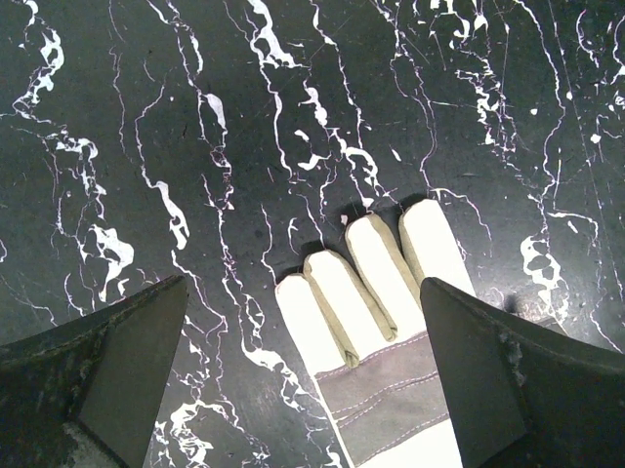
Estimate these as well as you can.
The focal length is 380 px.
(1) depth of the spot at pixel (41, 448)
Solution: 2.8 in
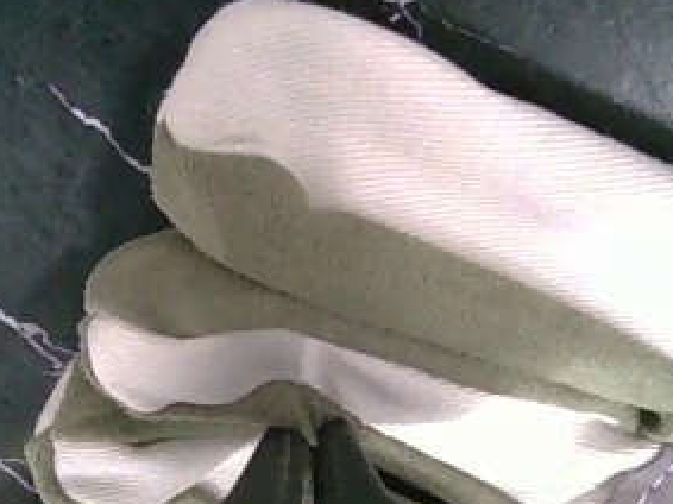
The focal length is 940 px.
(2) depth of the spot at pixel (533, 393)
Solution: 5.0 in
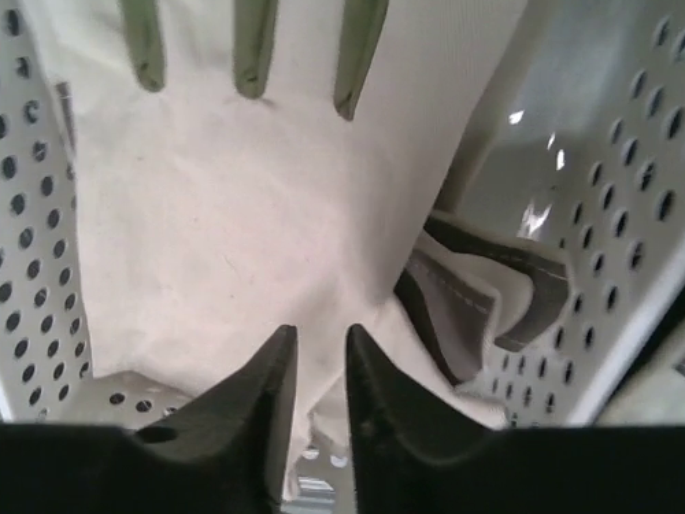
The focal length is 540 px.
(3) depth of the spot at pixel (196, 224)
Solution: 7.9 in
